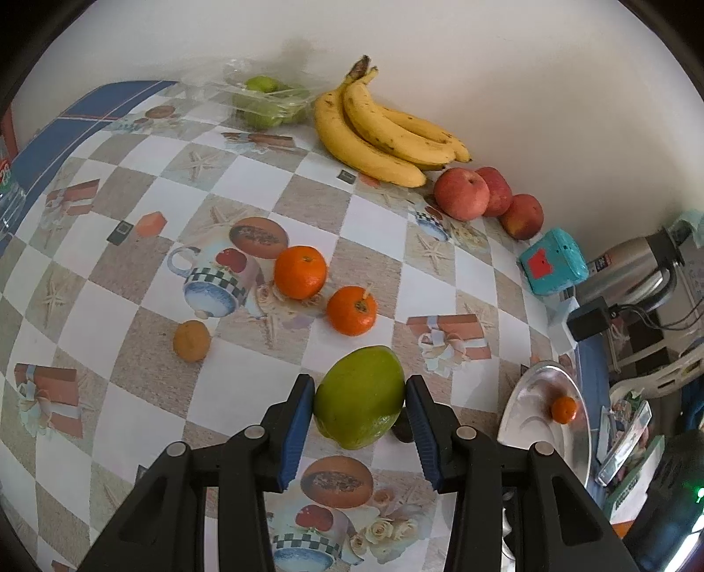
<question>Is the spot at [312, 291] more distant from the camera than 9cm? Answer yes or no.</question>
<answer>Yes</answer>
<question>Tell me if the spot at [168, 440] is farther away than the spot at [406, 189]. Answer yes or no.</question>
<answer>No</answer>
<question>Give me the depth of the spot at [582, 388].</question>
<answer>32.2cm</answer>
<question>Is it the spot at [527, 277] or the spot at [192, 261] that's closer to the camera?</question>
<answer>The spot at [192, 261]</answer>
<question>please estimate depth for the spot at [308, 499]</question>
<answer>14.9cm</answer>
